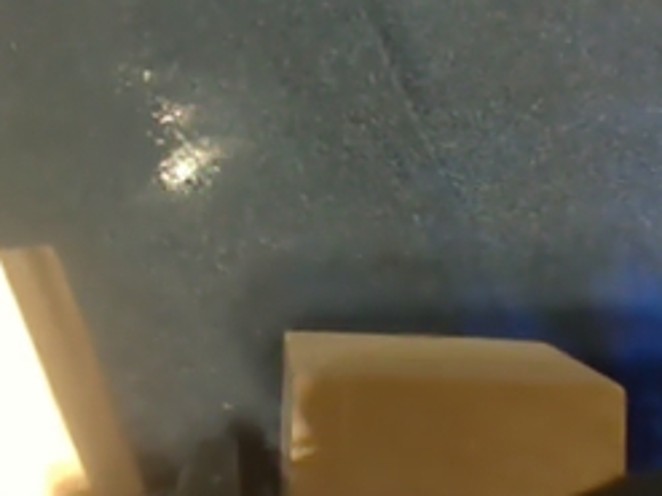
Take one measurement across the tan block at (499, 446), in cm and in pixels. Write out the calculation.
Real size: about 6.0 cm
Edge pixels: (286, 435), (623, 453)
Size in the image = sqrt((623 - 286)^2 + (453 - 435)^2) = 337 px
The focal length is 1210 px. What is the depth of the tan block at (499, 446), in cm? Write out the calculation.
Depth = focal length * real size / size in the image = 1210 * 6.0 / 337 = 21.5 cm
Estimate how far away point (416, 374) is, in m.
0.219
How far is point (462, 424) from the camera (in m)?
0.215
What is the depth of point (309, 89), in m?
0.278
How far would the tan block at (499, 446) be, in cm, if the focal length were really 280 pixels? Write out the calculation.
Depth = focal length * real size / size in the image = 280 * 6.0 / 337 = 5.0 cm
